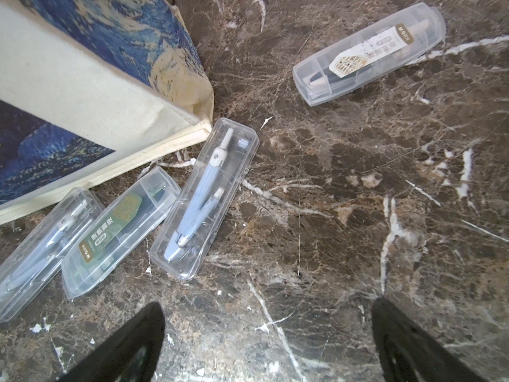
If I widen the canvas only on the side opposite where the marble lies relative to the gripper, do I extend the right or left edge?
A: right
B: left

B: left

If the marble were dragged vertically to the bottom of the photo, would the bottom-left quarter contain it?
A: no
B: yes

A: no

